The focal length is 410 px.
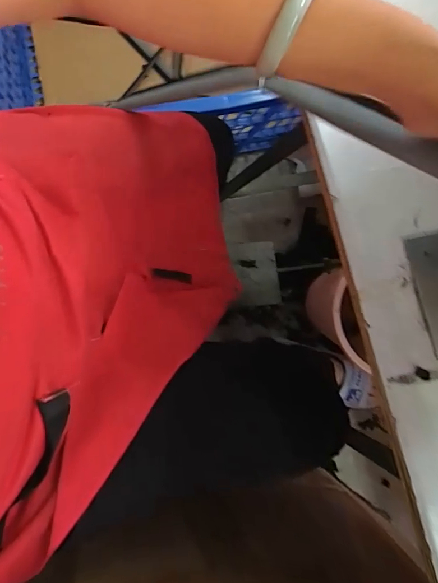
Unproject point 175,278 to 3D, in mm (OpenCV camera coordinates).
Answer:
(-63, -31, 546)

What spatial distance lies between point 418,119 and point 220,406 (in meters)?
0.380

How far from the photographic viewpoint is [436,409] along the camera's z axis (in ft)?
1.182

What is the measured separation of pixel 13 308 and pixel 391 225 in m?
0.308

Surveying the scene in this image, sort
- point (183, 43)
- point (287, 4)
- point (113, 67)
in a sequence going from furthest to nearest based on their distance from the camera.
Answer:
point (113, 67) → point (183, 43) → point (287, 4)

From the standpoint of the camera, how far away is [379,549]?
554mm

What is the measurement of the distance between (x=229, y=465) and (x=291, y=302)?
597 mm

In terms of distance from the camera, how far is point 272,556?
0.505m

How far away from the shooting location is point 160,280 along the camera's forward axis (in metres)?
0.533

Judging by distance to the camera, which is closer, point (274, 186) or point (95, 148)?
point (95, 148)

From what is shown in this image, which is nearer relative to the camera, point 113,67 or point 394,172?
point 394,172

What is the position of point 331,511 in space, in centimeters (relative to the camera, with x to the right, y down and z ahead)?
(12.5, 24.4, 60.8)

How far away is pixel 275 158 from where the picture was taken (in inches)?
25.27

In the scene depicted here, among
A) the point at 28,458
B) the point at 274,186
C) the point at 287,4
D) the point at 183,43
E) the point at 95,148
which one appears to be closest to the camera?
the point at 287,4

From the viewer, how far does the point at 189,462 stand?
482mm

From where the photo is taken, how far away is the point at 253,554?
1.667 feet

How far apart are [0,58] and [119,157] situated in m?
0.467

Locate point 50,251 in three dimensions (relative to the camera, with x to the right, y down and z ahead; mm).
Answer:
(-163, -45, 370)

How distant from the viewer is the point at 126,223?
46.4 centimetres

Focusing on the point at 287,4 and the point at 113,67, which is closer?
the point at 287,4

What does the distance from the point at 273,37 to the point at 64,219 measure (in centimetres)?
28.0

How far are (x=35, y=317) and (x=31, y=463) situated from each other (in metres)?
0.105

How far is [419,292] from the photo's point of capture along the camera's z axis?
0.354 m
